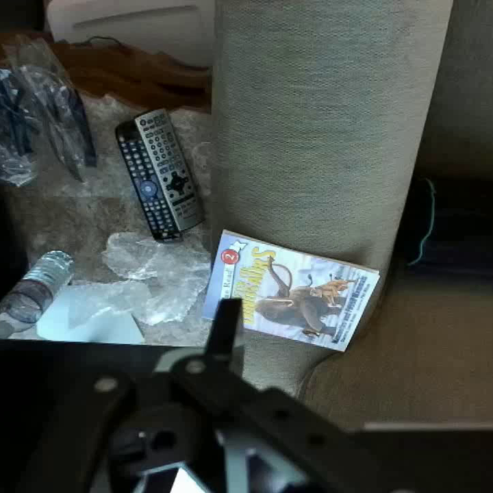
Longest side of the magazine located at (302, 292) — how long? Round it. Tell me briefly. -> Probably 0.24 m.
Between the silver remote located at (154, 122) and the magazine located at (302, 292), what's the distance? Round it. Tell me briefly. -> Close to 0.33 m.
